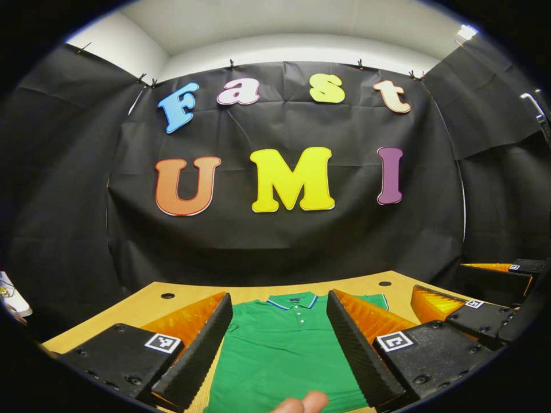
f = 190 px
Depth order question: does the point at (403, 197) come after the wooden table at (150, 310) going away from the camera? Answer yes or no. yes
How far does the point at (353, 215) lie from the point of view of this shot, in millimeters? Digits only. 628
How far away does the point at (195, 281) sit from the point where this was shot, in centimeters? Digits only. 63.7
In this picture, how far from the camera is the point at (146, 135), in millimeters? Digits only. 625
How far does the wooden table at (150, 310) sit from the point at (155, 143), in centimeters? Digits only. 71.7
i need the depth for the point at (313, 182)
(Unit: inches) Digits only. 24.6
